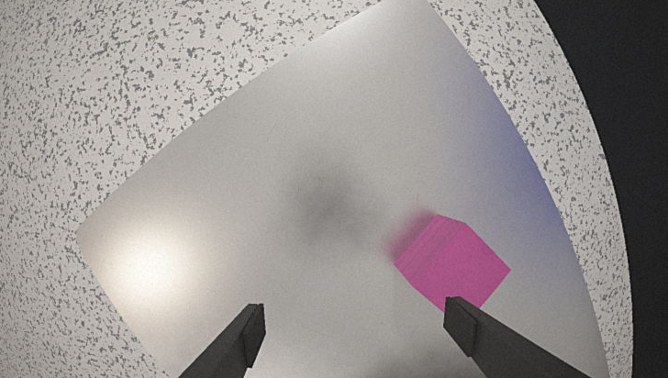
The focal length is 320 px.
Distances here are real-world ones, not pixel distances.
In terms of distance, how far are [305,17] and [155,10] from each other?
119 mm

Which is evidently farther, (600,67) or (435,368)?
(600,67)

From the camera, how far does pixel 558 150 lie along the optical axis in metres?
0.207

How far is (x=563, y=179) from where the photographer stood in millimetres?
208

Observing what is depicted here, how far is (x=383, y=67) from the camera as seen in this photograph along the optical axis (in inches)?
7.79

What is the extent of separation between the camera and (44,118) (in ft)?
0.616

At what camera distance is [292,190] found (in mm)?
199

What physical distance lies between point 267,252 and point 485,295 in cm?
13.7

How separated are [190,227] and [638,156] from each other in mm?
647

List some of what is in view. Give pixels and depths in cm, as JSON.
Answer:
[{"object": "block", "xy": [451, 263], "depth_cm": 16.0}]

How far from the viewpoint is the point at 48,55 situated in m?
0.185

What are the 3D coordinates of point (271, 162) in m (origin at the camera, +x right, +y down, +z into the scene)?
(-0.040, -0.016, 0.197)

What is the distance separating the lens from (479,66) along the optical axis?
0.201 meters

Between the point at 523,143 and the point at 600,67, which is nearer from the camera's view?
the point at 523,143

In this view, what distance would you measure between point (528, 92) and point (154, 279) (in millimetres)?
311

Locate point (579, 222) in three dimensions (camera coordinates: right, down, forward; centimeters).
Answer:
(20.5, 3.0, 21.0)

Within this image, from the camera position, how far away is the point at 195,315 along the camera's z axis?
0.199 meters
